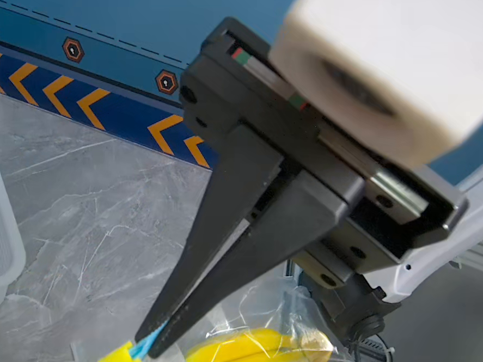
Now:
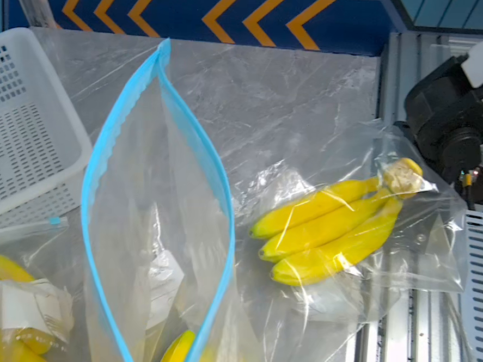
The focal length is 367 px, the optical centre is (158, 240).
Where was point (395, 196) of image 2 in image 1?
[304, 353]
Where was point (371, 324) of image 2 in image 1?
out of view
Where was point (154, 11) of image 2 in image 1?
[103, 106]
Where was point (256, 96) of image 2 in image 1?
[190, 216]
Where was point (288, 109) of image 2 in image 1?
hidden
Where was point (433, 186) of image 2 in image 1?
[334, 348]
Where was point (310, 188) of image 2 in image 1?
[235, 329]
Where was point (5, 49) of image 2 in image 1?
out of view
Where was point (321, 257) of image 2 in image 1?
out of view
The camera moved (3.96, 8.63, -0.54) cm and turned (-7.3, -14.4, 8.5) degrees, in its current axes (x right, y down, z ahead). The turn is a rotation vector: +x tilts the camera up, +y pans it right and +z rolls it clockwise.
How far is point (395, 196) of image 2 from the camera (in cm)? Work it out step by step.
Same point in image 1: (304, 353)
Lens distortion: small, but non-square pixels can throw off triangulation
Depth ≈ 42.1 cm
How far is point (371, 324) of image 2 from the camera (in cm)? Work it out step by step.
Same point in image 1: out of view, so can't triangulate
Depth ≈ 41.5 cm
